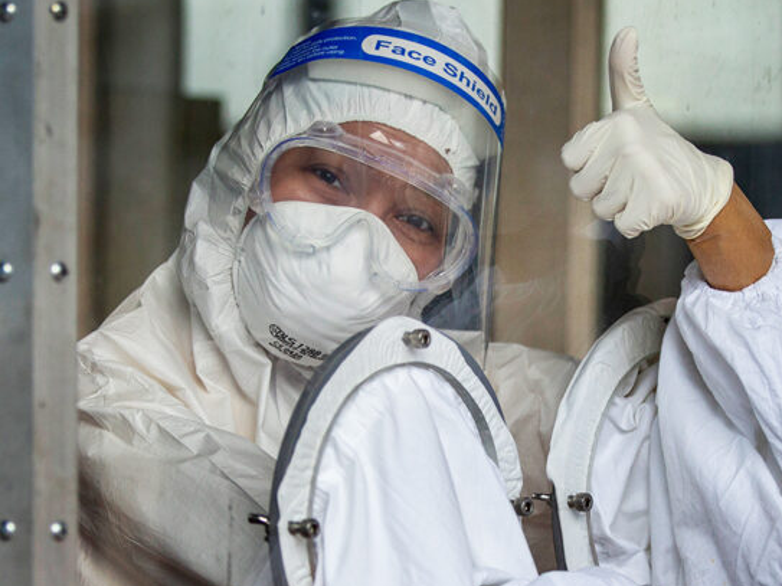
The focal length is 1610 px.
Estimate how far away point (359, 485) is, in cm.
99.1
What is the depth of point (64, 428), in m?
0.94
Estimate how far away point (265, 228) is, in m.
1.14
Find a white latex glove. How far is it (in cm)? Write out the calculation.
Location: (643, 160)
Opposite edges: (609, 48), (690, 238)
Apparent span = √((690 - 609)² + (238 - 48)²) = 207 px
True span ≈ 14.2 cm
Depth = focal length × true span / apparent span = 1610 × 14.2 / 207 = 110.4 cm
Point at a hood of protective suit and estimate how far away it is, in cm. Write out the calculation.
Location: (232, 203)
Opposite edges: (206, 327), (353, 85)
Apparent span = √((353 - 206)² + (327 - 85)²) = 283 px
True span ≈ 20.8 cm
Depth = focal length × true span / apparent span = 1610 × 20.8 / 283 = 118.3 cm
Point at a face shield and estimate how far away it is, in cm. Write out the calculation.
Location: (398, 160)
Opposite edges: (352, 22), (481, 356)
Apparent span = √((481 - 352)² + (356 - 22)²) = 358 px
True span ≈ 26.3 cm
Depth = focal length × true span / apparent span = 1610 × 26.3 / 358 = 118.3 cm
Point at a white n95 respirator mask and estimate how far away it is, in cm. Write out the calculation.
Location: (318, 280)
Opposite edges: (236, 301), (409, 258)
Apparent span = √((409 - 236)² + (301 - 258)²) = 178 px
True span ≈ 12.5 cm
Depth = focal length × true span / apparent span = 1610 × 12.5 / 178 = 113.1 cm
